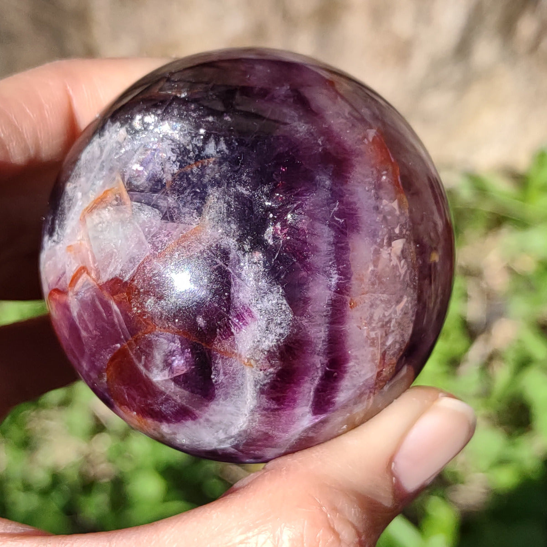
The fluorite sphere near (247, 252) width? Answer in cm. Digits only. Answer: 5.8
